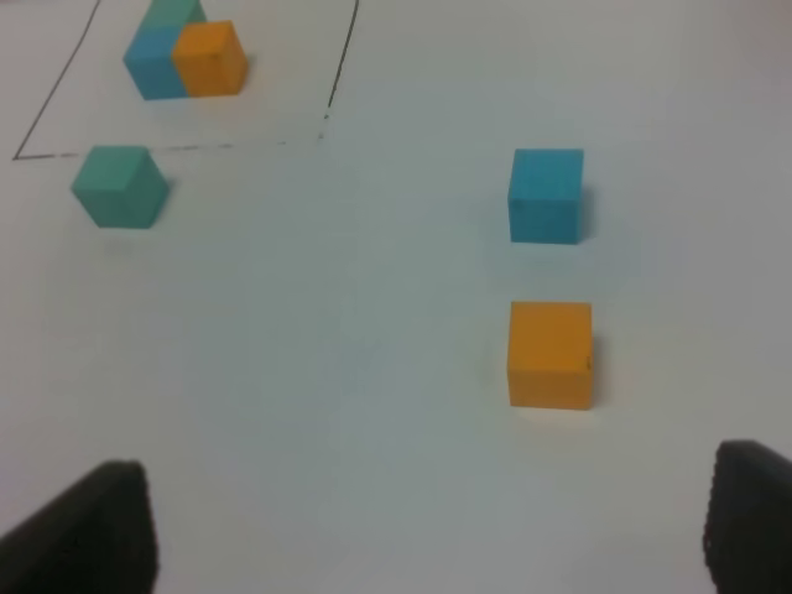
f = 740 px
Counting pixel columns from the left edge, does the sky-blue block located at <546, 194> come before the middle column? Answer: No
With y growing downward, would a filter keeping objects whose y is smaller than the y of the sky-blue block located at <546, 194> keep the orange block located at <551, 354>? Answer: No
To drag the sky-blue block located at <546, 194> toward the centre of the photo, which way should it be pulled, left or right? Answer: Left
